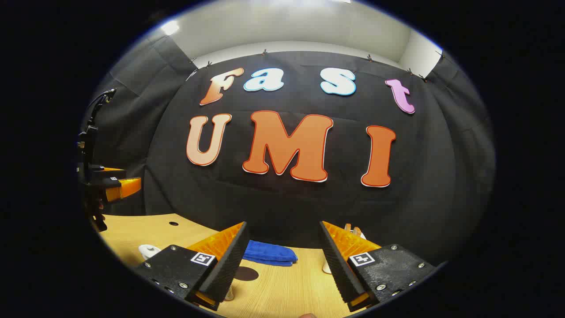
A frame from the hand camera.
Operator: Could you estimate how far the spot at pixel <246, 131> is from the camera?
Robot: about 54.2cm
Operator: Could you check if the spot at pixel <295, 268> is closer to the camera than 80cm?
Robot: yes
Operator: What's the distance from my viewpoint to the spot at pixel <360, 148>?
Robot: about 46.5cm
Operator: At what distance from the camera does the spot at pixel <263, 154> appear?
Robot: about 51.2cm
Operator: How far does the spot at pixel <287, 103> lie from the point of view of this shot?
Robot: about 54.9cm
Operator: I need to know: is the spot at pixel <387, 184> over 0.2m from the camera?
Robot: yes
